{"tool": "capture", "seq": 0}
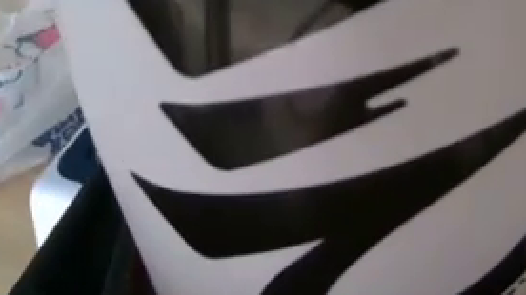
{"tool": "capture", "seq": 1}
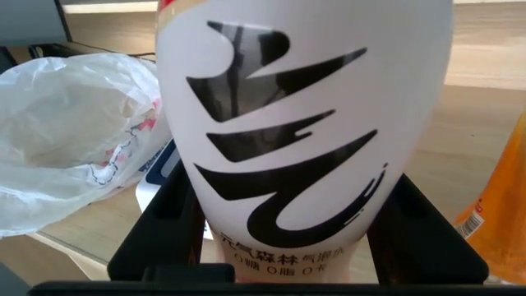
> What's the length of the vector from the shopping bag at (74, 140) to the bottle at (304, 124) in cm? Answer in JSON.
{"estimate_cm": 53.2}
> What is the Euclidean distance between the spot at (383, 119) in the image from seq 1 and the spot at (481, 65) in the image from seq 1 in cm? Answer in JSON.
{"estimate_cm": 53.5}
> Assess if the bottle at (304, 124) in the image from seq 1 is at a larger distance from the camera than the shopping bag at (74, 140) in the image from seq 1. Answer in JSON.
{"estimate": false}
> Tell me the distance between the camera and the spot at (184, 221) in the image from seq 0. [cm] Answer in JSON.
{"estimate_cm": 7.4}
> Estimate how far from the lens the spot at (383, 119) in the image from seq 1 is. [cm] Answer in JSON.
{"estimate_cm": 5.9}
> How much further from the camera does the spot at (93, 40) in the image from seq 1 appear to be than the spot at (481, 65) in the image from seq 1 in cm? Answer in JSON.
{"estimate_cm": 34.6}
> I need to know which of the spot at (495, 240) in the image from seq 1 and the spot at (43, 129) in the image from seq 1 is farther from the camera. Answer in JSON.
{"estimate": "spot at (43, 129) in the image from seq 1"}
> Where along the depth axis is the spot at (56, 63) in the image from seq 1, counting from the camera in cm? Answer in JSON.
{"estimate_cm": 42.3}
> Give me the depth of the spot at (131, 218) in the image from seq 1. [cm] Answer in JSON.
{"estimate_cm": 32.2}
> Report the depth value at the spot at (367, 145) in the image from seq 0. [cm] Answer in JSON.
{"estimate_cm": 6.0}
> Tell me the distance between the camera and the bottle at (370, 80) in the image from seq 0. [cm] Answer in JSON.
{"estimate_cm": 5.7}
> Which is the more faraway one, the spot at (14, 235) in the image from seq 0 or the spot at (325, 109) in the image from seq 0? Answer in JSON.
{"estimate": "spot at (14, 235) in the image from seq 0"}
